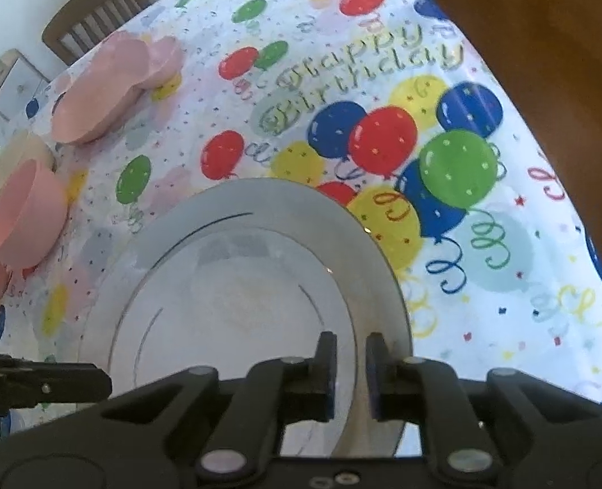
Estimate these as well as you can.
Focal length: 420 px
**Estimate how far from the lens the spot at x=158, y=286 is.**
about 22.0 centimeters

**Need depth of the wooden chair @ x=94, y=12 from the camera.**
about 108.8 centimeters

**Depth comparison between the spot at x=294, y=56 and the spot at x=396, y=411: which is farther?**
the spot at x=294, y=56

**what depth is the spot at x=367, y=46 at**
about 29.5 centimeters

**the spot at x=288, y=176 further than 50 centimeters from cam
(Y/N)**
N

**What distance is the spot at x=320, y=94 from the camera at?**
about 29.3 centimeters

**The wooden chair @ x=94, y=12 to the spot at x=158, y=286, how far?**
about 130.9 centimeters

